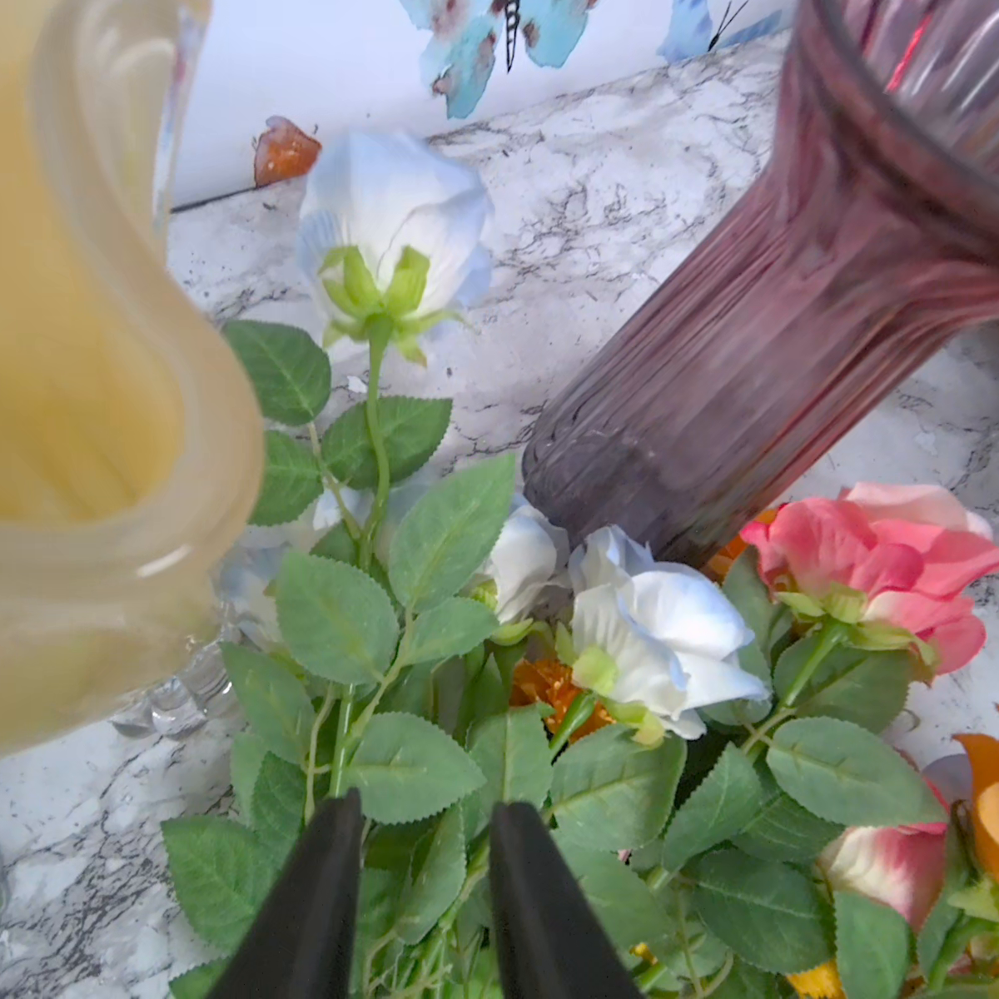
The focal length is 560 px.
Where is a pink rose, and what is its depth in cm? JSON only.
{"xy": [873, 556], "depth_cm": 20.1}
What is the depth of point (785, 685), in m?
0.217
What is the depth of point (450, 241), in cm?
18.1
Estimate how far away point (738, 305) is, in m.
0.163
